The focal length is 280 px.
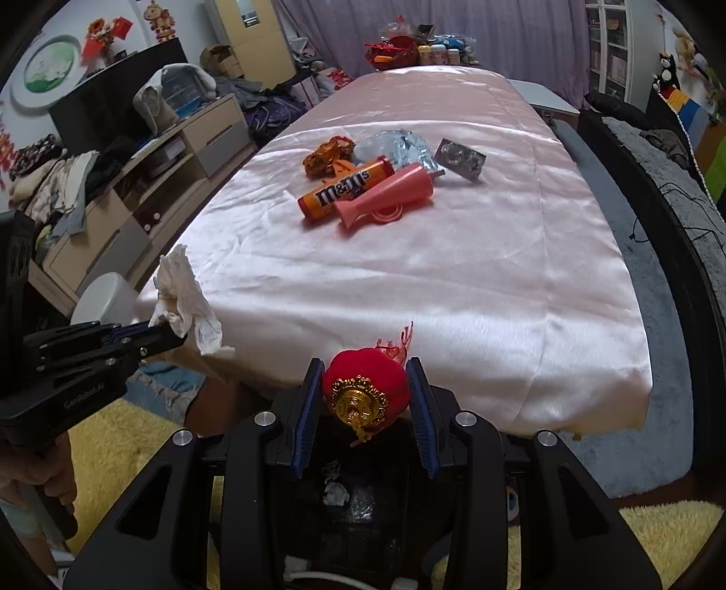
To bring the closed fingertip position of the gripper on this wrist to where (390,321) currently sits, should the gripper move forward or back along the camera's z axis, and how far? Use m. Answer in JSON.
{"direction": "forward", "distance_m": 0.054}

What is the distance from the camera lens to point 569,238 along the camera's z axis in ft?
0.628

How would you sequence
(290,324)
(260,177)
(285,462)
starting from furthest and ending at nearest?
(260,177), (290,324), (285,462)

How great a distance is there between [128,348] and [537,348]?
243 millimetres

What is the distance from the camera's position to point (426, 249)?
0.712ft

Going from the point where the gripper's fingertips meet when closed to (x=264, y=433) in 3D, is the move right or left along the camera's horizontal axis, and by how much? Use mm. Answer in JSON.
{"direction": "left", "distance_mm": 28}

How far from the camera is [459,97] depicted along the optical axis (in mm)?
460

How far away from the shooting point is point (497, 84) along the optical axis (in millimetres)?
525

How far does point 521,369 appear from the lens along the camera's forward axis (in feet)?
0.474

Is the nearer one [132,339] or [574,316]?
[132,339]

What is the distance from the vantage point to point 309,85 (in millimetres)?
1658

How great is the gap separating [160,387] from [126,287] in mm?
371

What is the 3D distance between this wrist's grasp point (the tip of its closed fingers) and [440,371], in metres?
0.056

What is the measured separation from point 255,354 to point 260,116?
190.3 cm

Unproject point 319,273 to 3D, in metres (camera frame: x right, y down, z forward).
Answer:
(-0.034, -0.021, 0.227)

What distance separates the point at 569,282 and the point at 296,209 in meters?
0.274

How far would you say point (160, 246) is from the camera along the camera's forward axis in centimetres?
115.7

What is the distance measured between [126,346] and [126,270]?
1311mm

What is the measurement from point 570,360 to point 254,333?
0.224 m

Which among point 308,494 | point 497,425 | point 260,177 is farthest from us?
point 308,494

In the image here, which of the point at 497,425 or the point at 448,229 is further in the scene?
the point at 448,229

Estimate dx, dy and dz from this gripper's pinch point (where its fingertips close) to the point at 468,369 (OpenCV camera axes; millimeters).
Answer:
(63, 5, 26)

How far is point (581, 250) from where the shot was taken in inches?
7.16

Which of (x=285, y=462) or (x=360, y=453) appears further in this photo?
(x=360, y=453)

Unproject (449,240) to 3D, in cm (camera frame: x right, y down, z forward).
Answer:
(7.2, -4.8, 21.8)

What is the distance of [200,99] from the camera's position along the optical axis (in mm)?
1187

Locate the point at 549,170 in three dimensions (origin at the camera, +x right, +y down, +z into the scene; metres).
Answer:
(0.224, -0.154, 0.252)
